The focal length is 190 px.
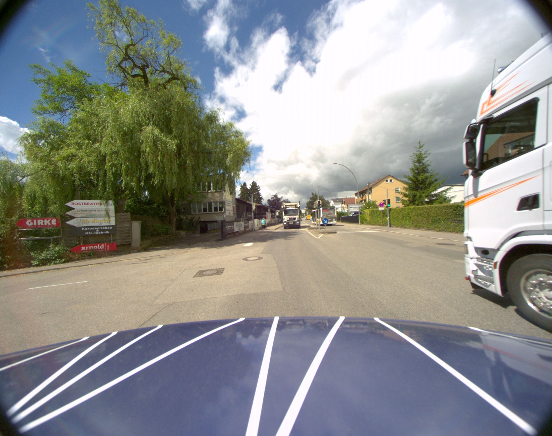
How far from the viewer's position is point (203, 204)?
29.6 meters

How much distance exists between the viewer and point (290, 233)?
19.5m

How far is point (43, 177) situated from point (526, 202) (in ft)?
52.7

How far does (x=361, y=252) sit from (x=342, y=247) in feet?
4.63

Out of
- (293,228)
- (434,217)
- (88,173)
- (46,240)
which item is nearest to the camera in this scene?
(46,240)

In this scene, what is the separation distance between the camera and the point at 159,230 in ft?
58.2

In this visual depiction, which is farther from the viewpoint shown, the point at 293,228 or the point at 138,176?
the point at 293,228

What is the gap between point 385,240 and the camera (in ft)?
42.6

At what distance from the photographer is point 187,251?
1143 centimetres

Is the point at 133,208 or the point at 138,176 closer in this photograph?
the point at 138,176

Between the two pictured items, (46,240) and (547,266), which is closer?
(547,266)

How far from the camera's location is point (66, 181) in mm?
10149

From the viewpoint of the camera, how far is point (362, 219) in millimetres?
29194

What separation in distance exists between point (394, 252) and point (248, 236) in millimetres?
11779

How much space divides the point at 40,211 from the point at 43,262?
4.02 m

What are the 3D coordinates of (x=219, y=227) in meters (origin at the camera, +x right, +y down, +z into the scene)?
(-8.66, 1.06, 28.93)

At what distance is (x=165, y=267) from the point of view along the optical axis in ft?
25.1

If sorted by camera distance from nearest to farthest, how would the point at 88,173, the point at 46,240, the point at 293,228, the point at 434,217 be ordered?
the point at 46,240, the point at 88,173, the point at 434,217, the point at 293,228

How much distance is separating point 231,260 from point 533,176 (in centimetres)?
784

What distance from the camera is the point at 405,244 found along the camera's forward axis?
11.0 m

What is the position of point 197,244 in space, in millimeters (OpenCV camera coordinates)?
(-5692, 1722, 13921)

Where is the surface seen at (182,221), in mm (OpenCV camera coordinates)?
(-13290, 244, 27171)

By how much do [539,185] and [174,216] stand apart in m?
25.5
